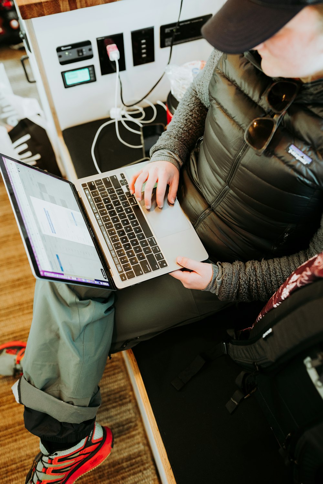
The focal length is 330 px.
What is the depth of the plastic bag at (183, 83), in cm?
119.2
